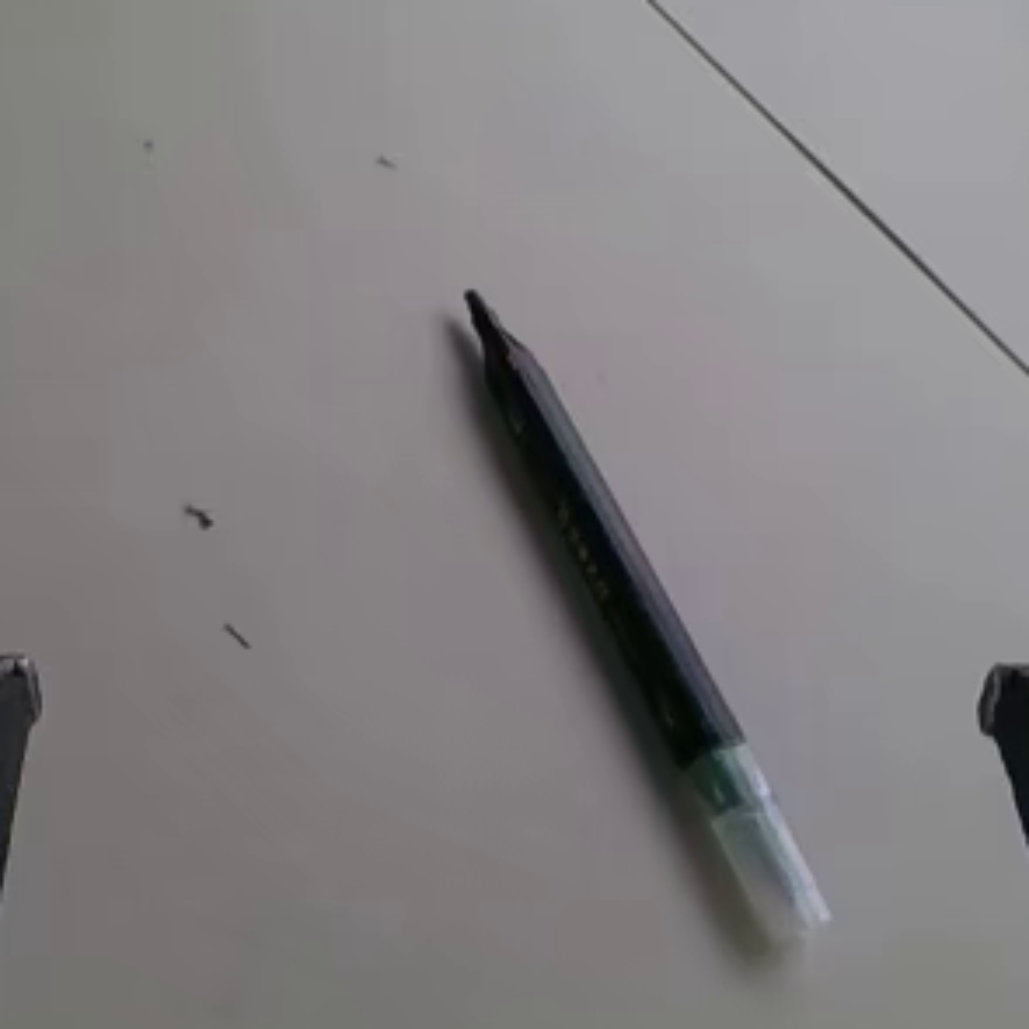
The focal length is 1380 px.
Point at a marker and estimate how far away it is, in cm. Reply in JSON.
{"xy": [699, 727], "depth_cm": 22.8}
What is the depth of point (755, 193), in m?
0.318
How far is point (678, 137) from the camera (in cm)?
32.2
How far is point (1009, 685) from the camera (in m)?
0.101
